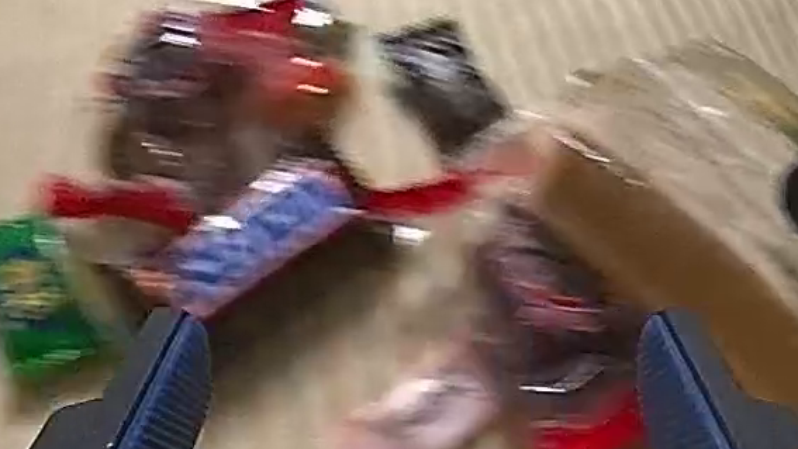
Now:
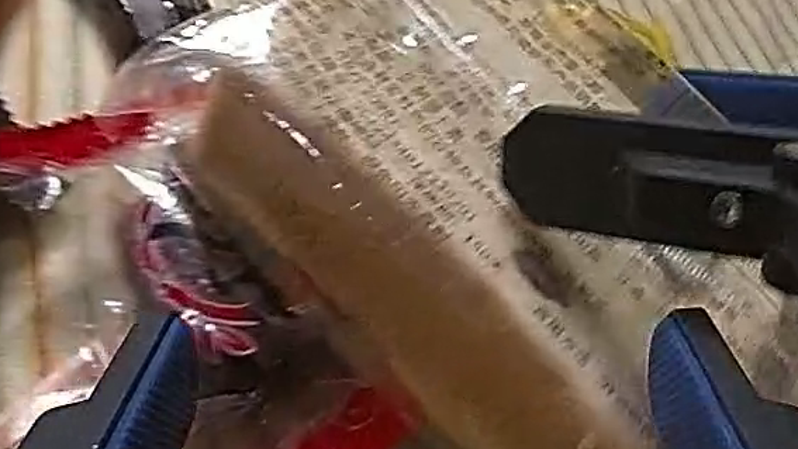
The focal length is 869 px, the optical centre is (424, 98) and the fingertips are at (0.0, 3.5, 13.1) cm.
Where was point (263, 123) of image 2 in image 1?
[601, 172]
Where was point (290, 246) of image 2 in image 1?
[618, 260]
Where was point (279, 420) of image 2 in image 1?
[607, 381]
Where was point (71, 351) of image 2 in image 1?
[429, 350]
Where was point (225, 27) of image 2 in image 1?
[544, 109]
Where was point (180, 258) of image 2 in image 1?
[532, 271]
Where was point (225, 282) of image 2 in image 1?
[570, 285]
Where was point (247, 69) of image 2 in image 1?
[580, 135]
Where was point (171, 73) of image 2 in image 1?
[514, 142]
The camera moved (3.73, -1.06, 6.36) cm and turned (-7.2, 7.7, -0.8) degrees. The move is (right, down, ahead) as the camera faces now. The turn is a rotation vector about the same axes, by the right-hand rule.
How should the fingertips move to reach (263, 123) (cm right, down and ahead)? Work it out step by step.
Same point in image 1: (601, 172)
Lens distortion: small
With the camera's turn undone = (601, 172) rotated by (7.2, -7.7, 0.8) degrees = (481, 64)
Shift in x = 481 - 263 = 218 px
Pixels from centre = 481 - 424 = 57 px
Depth = (focal length * move right - pixels from centre * move ahead) / shift = (869 * 3.73 - 57 * 6.36) / 218 = (3241.37 - 362.52) / 218 = 2878.85 / 218 = 13.2 cm
Right of the camera = (x - centre x) * depth / focal length = (263 - 424) * 13.2 / 869 = -2.4 cm
Down from the camera = (y - centre y) * depth / focal length = (123 - 98) * 13.2 / 869 = 0.4 cm
From the fingertips = (right, down, depth) - fingertips = (-2.4, 0.4, 13.2) - (0.0, 3.5, 13.1) = (-2.4, -3.1, 0.1) cm
Between the fingers? no
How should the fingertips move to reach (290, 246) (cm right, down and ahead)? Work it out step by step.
Same point in image 1: (618, 260)
Lens distortion: small
With the camera's turn undone = (618, 260) rotated by (7.2, -7.7, 0.8) degrees = (495, 149)
Shift in x = 495 - 290 = 205 px
Pixels from centre = 495 - 424 = 71 px
Depth = (focal length * move right - pixels from centre * move ahead) / shift = (869 * 3.73 - 71 * 6.36) / 205 = (3241.37 - 451.56) / 205 = 2789.81 / 205 = 13.6 cm
Right of the camera = (x - centre x) * depth / focal length = (290 - 424) * 13.6 / 869 = -2.1 cm
Down from the camera = (y - centre y) * depth / focal length = (246 - 98) * 13.6 / 869 = 2.3 cm
From the fingertips = (right, down, depth) - fingertips = (-2.1, 2.3, 13.6) - (0.0, 3.5, 13.1) = (-2.1, -1.2, 0.5) cm
Between the fingers? maybe
